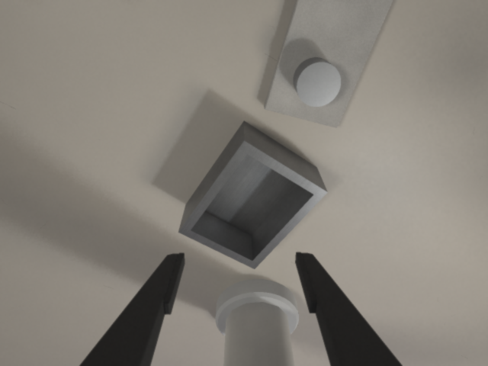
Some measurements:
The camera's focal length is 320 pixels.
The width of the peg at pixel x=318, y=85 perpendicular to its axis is 1 in.
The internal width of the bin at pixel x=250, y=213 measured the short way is 2 in.
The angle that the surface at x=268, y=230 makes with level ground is 90 deg.
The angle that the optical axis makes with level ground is 59 deg.
